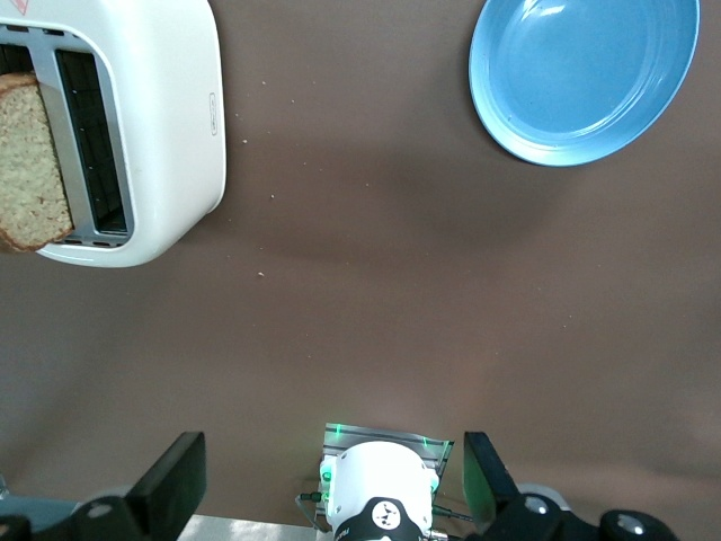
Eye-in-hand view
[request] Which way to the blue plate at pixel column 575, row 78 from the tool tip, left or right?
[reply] right
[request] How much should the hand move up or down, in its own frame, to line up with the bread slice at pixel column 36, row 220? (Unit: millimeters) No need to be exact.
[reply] up: 88
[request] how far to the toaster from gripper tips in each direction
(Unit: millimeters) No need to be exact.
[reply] left: 145, up: 185, forward: 134
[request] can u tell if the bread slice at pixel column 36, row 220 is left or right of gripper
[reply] left
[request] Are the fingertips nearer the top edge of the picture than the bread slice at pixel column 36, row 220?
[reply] no
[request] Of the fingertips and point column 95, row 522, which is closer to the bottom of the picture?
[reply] point column 95, row 522
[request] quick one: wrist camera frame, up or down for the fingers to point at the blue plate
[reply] up
